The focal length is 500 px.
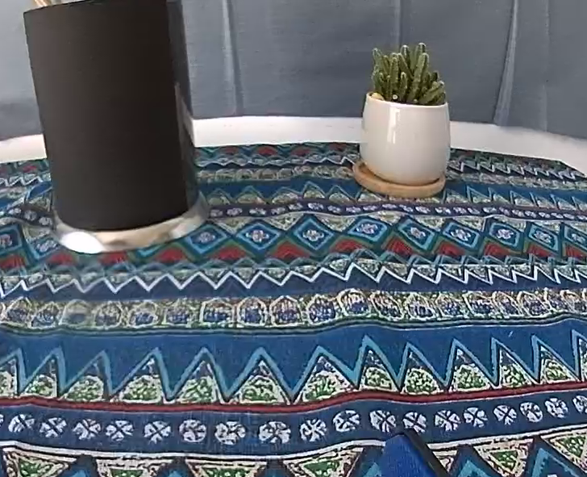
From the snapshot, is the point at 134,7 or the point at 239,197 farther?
the point at 239,197

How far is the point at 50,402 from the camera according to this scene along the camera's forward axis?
18.3 cm

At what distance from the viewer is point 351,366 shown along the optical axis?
0.214 metres

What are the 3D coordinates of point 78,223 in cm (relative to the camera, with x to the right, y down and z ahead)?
(-14.4, -1.2, 31.3)

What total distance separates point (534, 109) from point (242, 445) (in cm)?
61.2

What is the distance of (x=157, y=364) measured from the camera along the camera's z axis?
8.31 inches

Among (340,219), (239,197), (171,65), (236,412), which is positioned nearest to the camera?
(236,412)

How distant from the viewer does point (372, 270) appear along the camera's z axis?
287 millimetres

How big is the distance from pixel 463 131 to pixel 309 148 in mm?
242

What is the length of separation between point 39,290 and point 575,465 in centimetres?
28.9

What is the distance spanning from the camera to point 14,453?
15.6 centimetres

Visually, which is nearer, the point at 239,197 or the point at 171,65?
the point at 171,65

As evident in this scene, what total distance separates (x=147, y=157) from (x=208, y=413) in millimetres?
178

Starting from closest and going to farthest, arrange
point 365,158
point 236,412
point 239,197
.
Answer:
point 236,412, point 239,197, point 365,158

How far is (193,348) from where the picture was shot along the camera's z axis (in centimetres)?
22.2

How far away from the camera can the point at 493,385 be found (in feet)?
0.673

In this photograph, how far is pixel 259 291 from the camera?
0.266 metres

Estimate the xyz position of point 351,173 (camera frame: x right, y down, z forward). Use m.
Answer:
(0.053, -0.059, 0.448)

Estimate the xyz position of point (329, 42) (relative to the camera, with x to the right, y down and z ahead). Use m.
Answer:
(0.052, -0.233, 0.565)

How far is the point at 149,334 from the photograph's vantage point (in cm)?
23.0

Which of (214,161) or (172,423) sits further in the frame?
(214,161)

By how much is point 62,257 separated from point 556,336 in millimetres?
303

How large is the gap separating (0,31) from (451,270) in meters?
0.593
